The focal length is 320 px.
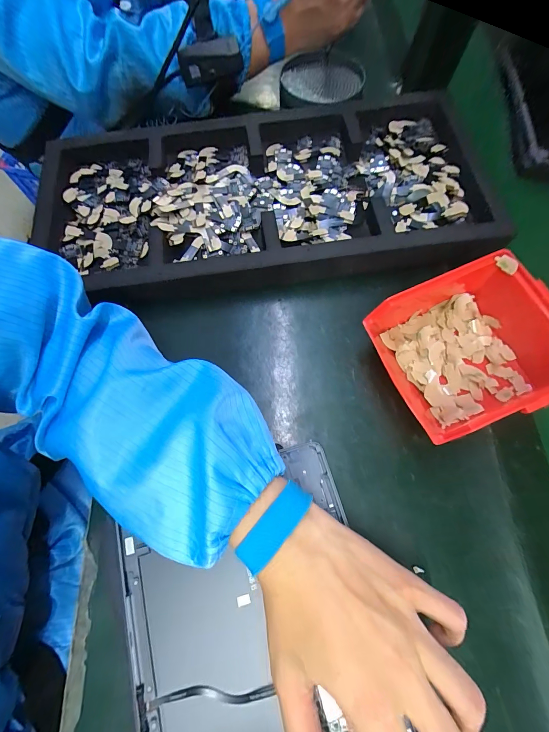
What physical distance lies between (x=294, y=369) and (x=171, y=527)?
171mm

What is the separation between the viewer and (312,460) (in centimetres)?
25.3

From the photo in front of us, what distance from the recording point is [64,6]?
347mm

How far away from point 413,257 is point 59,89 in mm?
441

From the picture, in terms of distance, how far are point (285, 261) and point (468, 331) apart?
7.40 inches

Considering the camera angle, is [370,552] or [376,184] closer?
[370,552]

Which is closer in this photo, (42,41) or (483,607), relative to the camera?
(483,607)

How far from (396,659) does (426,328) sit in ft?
0.819

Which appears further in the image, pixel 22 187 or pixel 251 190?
pixel 22 187

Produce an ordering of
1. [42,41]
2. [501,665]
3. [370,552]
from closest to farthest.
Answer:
1. [370,552]
2. [501,665]
3. [42,41]

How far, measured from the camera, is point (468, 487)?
0.264 m

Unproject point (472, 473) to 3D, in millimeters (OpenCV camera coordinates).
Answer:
(166, 90, 267)

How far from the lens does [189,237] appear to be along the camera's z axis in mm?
341

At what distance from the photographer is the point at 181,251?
33.3 cm

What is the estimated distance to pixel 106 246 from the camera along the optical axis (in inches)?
13.36

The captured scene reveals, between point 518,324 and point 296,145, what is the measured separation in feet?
1.030

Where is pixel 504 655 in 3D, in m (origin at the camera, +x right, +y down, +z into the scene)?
(0.167, 0.210, 0.231)

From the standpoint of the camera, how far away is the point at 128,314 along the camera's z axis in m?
0.281

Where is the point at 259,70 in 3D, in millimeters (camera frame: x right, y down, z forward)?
(-19, -366, 396)

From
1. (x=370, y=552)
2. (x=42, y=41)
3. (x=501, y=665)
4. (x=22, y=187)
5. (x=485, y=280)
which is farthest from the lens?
(x=22, y=187)

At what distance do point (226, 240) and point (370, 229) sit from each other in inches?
5.94

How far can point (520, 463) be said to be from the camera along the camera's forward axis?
272 mm

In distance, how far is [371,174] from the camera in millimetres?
359
